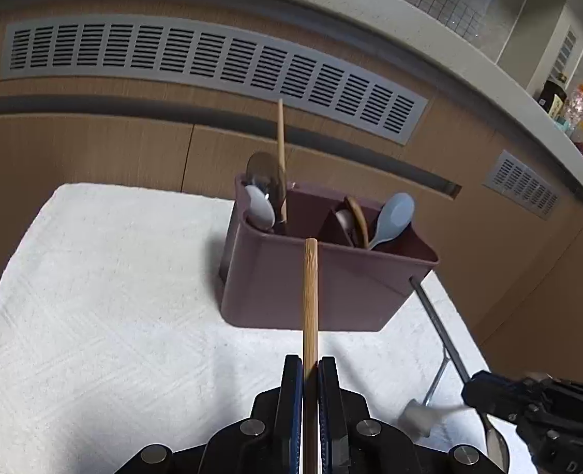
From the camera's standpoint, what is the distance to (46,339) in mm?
187

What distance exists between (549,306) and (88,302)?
920 mm

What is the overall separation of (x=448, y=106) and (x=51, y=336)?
0.54 metres

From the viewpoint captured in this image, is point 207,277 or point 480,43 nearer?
point 207,277

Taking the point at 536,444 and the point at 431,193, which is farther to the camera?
the point at 431,193

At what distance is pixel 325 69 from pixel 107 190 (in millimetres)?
310

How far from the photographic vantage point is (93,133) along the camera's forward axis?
0.34m

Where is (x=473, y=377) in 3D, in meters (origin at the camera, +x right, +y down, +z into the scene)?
(0.117, 0.087, 0.166)

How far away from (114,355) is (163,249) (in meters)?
0.13

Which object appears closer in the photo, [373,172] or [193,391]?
[193,391]

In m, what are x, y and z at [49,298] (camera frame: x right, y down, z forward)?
(-0.211, 0.045, 0.214)

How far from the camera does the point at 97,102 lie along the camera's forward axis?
32.1cm

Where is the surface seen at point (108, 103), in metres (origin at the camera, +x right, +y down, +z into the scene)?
(-0.227, -0.174, 0.327)

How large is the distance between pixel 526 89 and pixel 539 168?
50.5 cm

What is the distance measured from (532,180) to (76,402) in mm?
764

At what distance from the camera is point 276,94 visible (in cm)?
36.2

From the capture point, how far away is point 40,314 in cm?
19.9

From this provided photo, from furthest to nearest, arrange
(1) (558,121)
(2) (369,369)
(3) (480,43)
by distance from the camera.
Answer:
1. (3) (480,43)
2. (1) (558,121)
3. (2) (369,369)

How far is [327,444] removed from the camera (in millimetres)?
74

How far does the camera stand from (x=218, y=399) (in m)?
0.21

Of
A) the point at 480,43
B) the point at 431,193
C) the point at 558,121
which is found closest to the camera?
the point at 431,193

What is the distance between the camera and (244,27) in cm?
30.5

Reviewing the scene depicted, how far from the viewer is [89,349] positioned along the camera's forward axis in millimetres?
199
